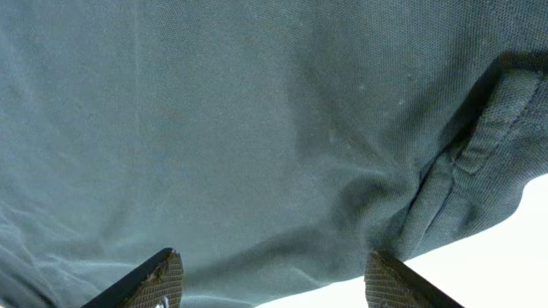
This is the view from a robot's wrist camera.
**How far would I have to move to get from the spot at [274, 283] to the spot at [193, 207] in a straight line in centimeters?**
~8.6 cm

**How far would I have to move to get from the spot at [235, 246] to the spot at [405, 100] in a straight line in centimeters?**
~16.0 cm

**How far would I have to move to get from the spot at [368, 245] to the spot at [184, 231] in a straight line in centimeters?**
~13.4 cm

**Compute the depth of the spot at [235, 246] in camera coordinates. [centimeters]**
~24.0 cm

**Depth of the spot at [274, 283] from the viewer in centimeters?**
~24.6 cm

